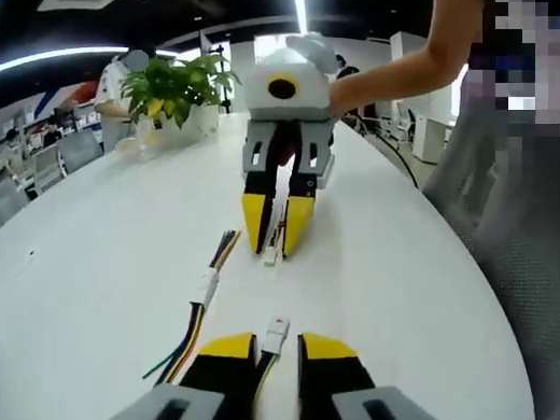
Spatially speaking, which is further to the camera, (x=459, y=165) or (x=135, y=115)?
(x=135, y=115)

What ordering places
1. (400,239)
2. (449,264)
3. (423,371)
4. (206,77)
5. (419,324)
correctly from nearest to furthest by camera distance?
(423,371) < (419,324) < (449,264) < (400,239) < (206,77)

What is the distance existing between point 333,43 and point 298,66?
6.11m

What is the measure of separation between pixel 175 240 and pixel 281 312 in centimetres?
14.0

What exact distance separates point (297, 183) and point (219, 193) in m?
0.16

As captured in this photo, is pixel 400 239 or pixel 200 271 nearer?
pixel 200 271

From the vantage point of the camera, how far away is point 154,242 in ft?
0.70

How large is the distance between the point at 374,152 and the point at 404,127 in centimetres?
438.0

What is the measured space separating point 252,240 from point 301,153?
0.301 feet

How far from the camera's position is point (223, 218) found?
25.1 centimetres

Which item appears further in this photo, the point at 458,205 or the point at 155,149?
the point at 155,149

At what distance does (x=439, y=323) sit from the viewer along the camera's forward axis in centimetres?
11.3

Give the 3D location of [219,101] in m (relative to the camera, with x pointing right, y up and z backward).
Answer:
(-0.207, 0.376, -0.702)

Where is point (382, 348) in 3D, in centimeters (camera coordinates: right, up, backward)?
(6.2, -8.1, -10.7)

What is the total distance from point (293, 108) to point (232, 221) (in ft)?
0.44

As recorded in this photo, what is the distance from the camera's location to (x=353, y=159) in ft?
1.40

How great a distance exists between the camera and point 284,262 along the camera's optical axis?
0.18 metres

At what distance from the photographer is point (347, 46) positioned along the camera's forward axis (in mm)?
4466

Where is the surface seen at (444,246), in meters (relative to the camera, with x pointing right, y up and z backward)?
(0.167, -0.033, -0.185)

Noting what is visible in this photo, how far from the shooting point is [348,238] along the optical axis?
20.7 cm

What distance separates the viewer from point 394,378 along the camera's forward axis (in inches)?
3.47

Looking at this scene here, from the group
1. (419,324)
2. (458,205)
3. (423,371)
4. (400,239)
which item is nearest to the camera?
(423,371)

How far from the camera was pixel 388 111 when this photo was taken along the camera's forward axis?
4.31m
